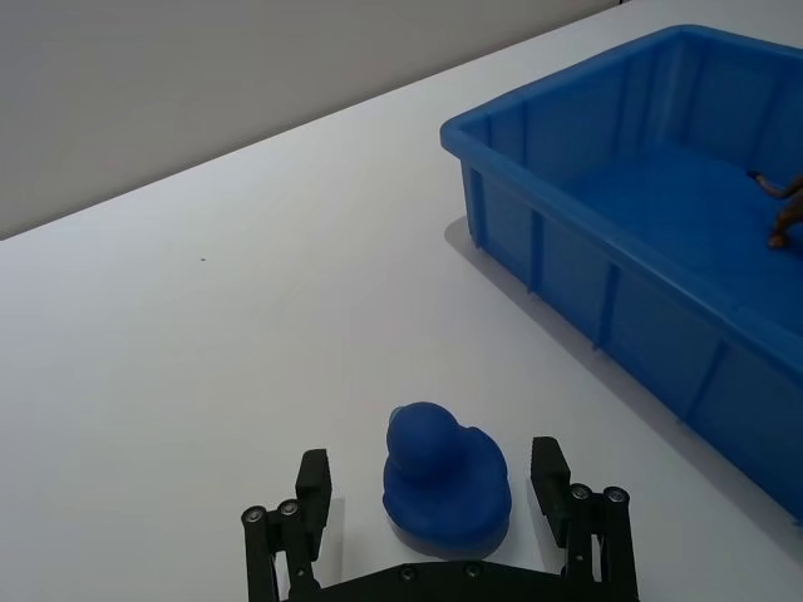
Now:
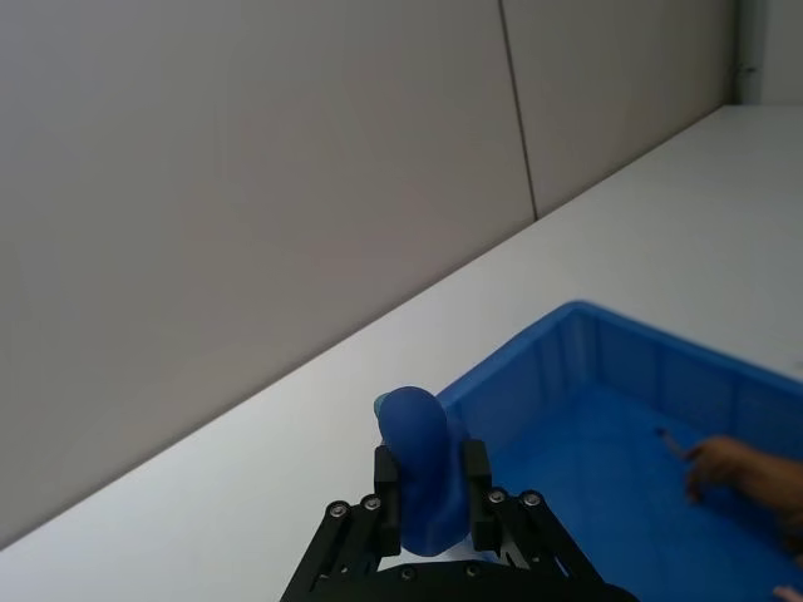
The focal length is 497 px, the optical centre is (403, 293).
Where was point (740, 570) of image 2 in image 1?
out of view
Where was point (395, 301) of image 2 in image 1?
[443, 65]
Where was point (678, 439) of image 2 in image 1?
[769, 195]
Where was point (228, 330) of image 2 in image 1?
[253, 45]
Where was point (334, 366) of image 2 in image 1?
[367, 116]
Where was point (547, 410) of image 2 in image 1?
[614, 162]
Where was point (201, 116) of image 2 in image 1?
out of view
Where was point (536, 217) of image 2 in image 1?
[622, 1]
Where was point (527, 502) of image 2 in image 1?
on the gripper
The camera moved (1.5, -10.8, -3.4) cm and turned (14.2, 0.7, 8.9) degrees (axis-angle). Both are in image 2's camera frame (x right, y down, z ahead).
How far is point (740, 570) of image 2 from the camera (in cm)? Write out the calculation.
Same point in image 1: out of view, so can't triangulate
Depth ≈ 24.6 cm
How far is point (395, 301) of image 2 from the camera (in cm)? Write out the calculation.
Same point in image 1: (443, 65)
Lens distortion: small
Corrected for the turn = (443, 65) rotated by (-14.2, -0.7, -8.9) degrees = (410, 198)
Shift in y = 198 − 301 = -103 px
Pixels from centre = 198 − 293 = -95 px
Depth = (focal length × move down − pixels from centre × move ahead) / shift = (497 × (-10.8) − (-95) × (-3.4)) / (-103) = (-5367.6 − 323) / (-103) = -5690.6 / (-103) = 55.2 cm
